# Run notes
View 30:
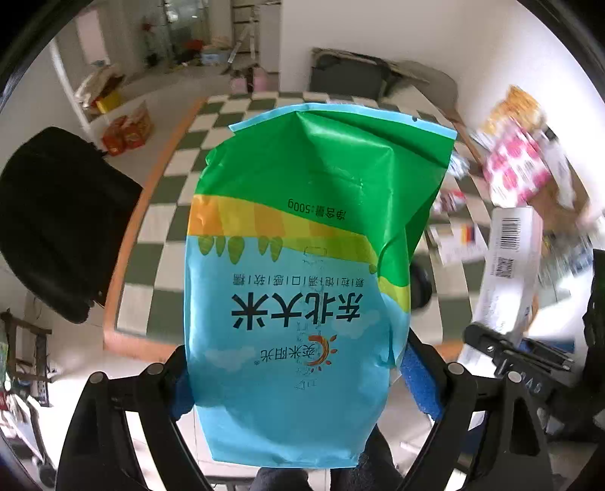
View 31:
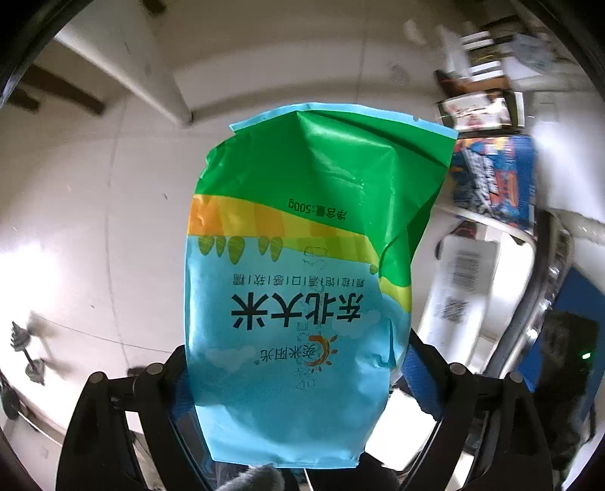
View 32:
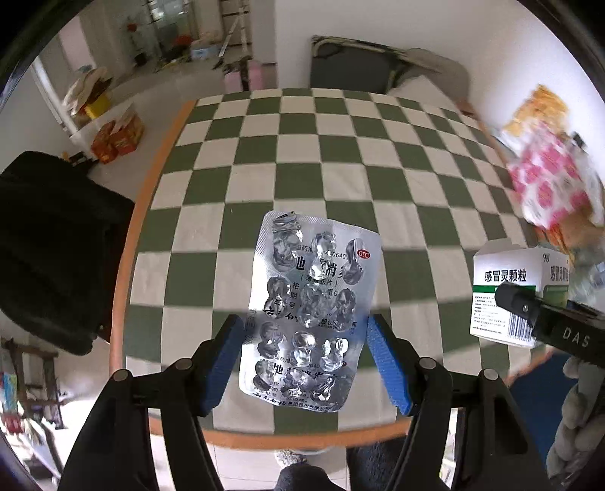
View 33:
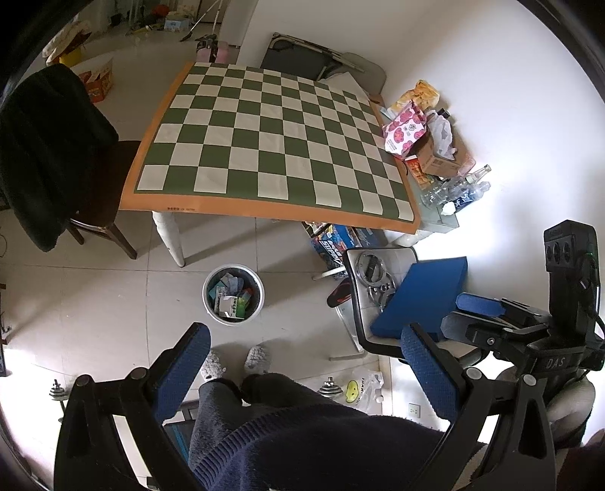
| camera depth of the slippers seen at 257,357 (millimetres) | 986 |
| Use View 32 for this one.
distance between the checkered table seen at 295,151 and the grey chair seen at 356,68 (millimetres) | 874 |
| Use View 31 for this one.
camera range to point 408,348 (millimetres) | 87 |
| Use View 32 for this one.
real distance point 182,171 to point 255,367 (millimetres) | 360 |
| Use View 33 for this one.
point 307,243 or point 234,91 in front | point 234,91 |
